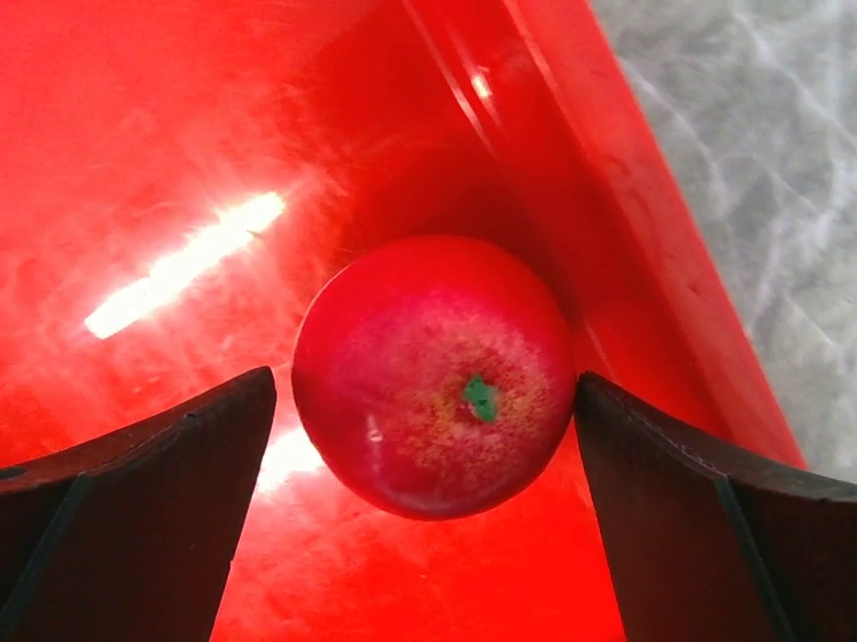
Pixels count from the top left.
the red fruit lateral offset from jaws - Right by 0.4 centimetres
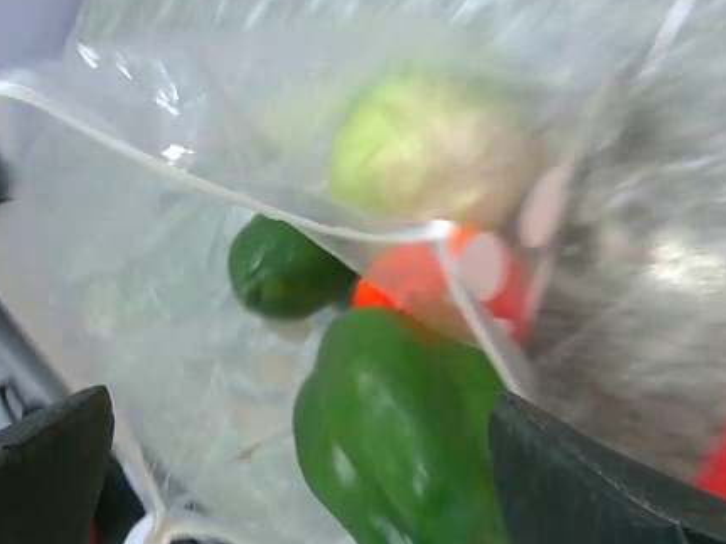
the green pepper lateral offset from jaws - Right by 2.8 centimetres
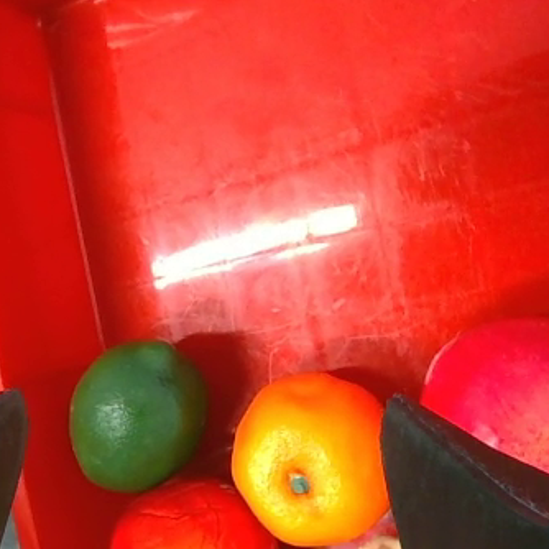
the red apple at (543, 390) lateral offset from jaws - Right by 11.0 centimetres
